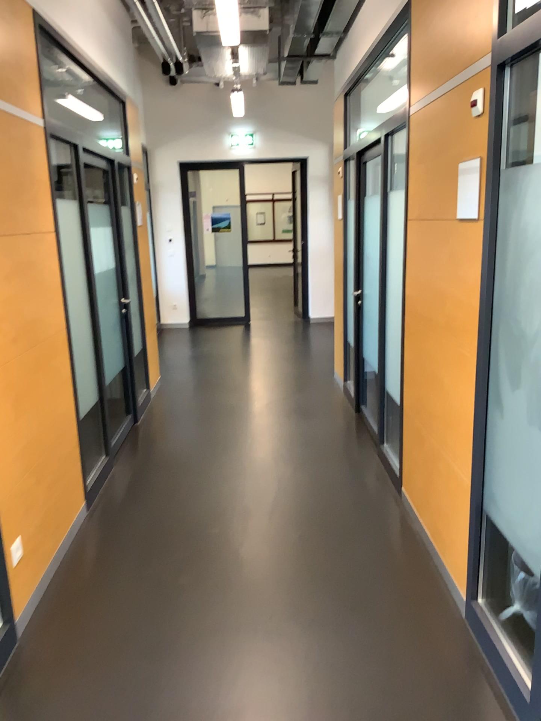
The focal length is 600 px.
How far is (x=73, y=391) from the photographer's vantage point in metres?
3.22

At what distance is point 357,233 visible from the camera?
4785 millimetres

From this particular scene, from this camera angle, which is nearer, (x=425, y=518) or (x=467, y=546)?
(x=467, y=546)

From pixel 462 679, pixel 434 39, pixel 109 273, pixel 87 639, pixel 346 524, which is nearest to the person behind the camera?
pixel 462 679

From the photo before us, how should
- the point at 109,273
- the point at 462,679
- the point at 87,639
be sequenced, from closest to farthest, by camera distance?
1. the point at 462,679
2. the point at 87,639
3. the point at 109,273

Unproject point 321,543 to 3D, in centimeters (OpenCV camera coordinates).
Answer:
(26, 96, 301)

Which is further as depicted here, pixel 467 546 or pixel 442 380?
pixel 442 380

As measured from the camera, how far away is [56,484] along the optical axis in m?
2.92

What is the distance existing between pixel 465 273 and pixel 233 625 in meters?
1.67

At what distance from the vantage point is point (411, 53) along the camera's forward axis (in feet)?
9.51

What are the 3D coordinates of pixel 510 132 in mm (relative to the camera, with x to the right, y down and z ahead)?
(786, -719, 1962)

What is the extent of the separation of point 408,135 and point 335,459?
2.11 metres

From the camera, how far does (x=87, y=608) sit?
2.57 metres

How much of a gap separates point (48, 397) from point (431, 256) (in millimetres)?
1876

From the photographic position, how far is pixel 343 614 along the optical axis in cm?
248

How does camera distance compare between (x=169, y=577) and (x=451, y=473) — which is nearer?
(x=451, y=473)

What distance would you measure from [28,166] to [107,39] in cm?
230

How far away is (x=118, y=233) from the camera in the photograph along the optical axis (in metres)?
4.72

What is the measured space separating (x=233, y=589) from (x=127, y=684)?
651mm

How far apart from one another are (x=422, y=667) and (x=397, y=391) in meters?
1.58

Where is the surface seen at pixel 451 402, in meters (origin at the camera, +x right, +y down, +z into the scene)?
(0.75, 0.21, 2.47)

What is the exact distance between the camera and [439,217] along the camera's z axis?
8.28 ft

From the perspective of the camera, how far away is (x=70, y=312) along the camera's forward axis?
3258mm
